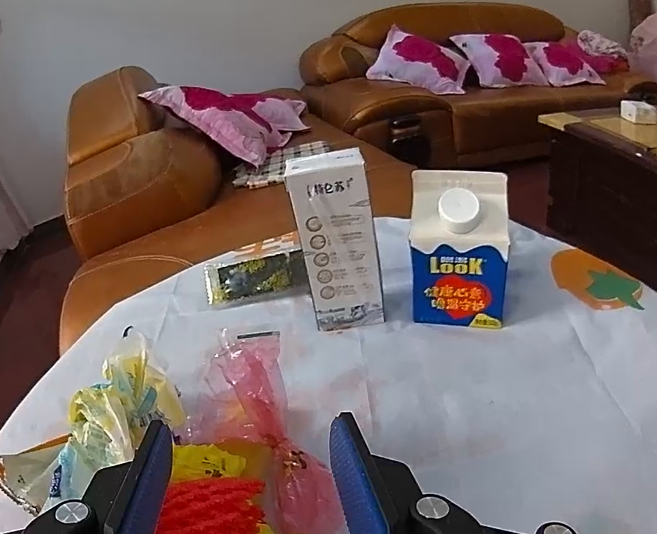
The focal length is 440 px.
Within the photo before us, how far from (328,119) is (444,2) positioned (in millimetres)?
1488

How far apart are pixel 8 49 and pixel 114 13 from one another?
0.651 m

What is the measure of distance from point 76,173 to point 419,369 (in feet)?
3.962

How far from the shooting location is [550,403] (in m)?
0.250

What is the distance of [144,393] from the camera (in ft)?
0.590

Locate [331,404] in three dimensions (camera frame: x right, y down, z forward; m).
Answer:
(0.003, 0.089, 0.279)

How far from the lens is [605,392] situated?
0.245 m

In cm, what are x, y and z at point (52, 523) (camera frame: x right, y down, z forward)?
(-4.8, 4.5, 5.7)

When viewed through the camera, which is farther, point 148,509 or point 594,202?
point 594,202

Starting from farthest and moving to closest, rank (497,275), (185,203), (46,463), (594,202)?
(594,202)
(185,203)
(497,275)
(46,463)

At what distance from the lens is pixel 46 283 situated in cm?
197.6

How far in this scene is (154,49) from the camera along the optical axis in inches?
85.71

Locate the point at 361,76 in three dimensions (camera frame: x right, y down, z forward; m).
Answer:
(0.205, -1.015, 2.208)

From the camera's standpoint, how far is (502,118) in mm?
1926

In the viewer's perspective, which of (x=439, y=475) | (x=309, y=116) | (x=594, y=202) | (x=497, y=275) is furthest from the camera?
(x=309, y=116)

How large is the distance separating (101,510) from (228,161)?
58.25 inches

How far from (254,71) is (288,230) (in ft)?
6.012

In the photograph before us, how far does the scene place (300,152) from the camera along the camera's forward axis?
1.505 metres

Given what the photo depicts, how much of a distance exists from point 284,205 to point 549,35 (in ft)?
8.523

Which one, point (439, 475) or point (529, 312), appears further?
point (529, 312)

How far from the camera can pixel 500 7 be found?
2418 millimetres

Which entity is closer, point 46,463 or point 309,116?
point 46,463

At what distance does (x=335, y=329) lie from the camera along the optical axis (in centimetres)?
34.5
